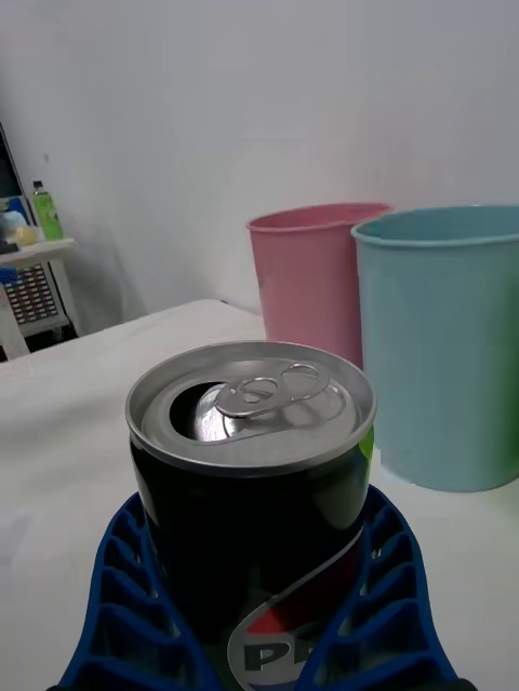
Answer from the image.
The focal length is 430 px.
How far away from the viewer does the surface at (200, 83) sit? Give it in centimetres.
74.7 cm

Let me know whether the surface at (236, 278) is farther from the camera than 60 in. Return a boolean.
false

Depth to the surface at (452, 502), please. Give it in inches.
14.2 in

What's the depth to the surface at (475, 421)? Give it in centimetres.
33.7 cm

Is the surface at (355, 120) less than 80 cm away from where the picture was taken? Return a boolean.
true

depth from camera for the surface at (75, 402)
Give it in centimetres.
62.6 cm

